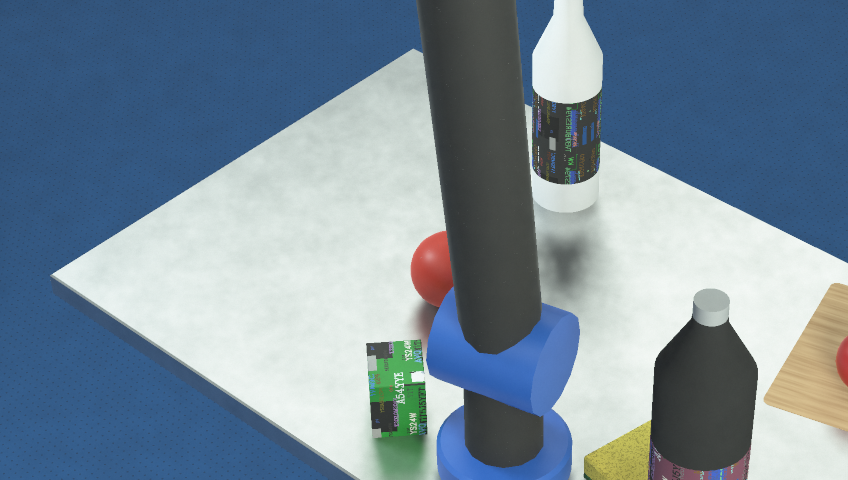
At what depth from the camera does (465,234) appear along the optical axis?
1.70 metres

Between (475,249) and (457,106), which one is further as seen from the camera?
(475,249)

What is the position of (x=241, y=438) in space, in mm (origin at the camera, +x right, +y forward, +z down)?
(-297, 3263, 323)

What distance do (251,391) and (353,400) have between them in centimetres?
10.6

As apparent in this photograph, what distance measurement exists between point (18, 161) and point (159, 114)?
29.6 centimetres

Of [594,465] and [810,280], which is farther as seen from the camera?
[810,280]

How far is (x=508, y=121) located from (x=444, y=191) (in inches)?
4.19

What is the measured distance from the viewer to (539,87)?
85.12 inches

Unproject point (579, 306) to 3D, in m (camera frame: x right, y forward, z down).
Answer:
(0.165, 2.126, 0.071)

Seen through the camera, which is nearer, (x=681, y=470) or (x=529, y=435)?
(x=681, y=470)

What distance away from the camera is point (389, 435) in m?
1.98

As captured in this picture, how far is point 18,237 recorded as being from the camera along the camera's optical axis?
3.69 metres

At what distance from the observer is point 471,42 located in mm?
1536

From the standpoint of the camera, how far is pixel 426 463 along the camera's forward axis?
195.3cm

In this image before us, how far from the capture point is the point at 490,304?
175.1cm

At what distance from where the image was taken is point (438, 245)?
2.09 metres

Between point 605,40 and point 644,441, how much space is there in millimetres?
2293
